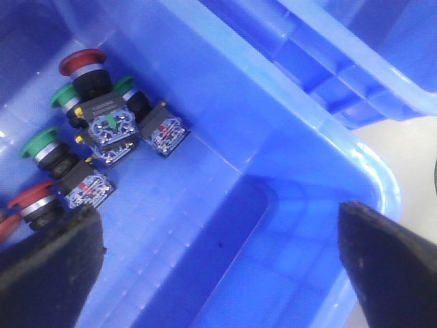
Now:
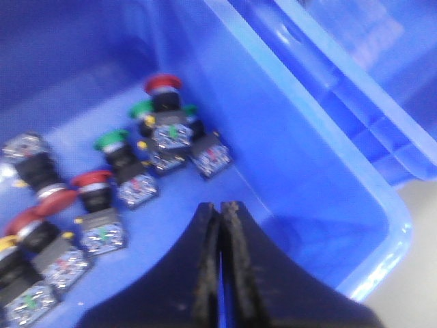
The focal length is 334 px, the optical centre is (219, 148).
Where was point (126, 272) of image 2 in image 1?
[105, 278]
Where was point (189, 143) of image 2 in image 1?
[135, 129]
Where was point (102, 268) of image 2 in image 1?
hidden
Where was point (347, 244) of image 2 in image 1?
[331, 209]
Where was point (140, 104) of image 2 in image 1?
[61, 90]
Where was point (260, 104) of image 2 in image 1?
[208, 76]
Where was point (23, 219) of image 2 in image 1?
out of view
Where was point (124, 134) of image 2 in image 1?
[54, 132]
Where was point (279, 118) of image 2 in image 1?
[235, 91]
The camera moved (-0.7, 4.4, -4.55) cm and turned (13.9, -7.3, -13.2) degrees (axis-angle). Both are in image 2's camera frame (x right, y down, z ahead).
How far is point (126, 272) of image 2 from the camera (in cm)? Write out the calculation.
In image 1: (105, 278)
Lens distortion: small
Without the rotation = (105, 278) rotated by (-13.9, 7.3, 13.2) degrees = (102, 345)
Shift in y = 345 - 272 = 73 px
Pixels from centre = 345 - 148 = 197 px
Depth = (focal length * move down - pixels from centre * move ahead) / shift = (334 * 4.4 - 197 * (-4.55)) / 73 = (1469.6 - (-896.35)) / 73 = 2365.95 / 73 = 32.4 cm
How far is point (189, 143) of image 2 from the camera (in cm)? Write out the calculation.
In image 1: (135, 129)
Lens distortion: small
Without the rotation = (135, 129) rotated by (-13.9, 7.3, 13.2) degrees = (175, 196)
Shift in y = 196 - 143 = 53 px
Pixels from centre = 196 - 148 = 48 px
Depth = (focal length * move down - pixels from centre * move ahead) / shift = (334 * 4.4 - 48 * (-4.55)) / 53 = (1469.6 - (-218.4)) / 53 = 1688 / 53 = 31.8 cm
